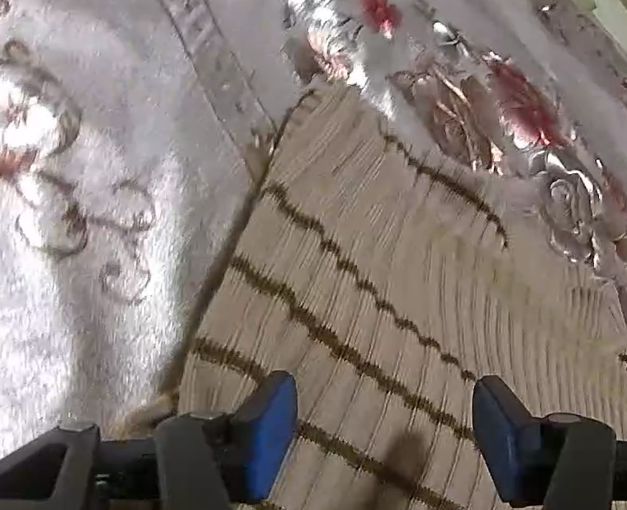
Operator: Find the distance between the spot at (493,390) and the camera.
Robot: approx. 0.127 metres
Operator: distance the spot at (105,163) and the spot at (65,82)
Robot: approx. 0.032 metres
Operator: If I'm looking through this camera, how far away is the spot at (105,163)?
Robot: approx. 0.183 metres
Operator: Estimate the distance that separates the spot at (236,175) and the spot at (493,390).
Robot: approx. 0.132 metres
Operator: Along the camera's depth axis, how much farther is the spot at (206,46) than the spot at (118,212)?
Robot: approx. 0.055 metres
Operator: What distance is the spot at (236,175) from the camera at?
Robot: approx. 0.223 metres
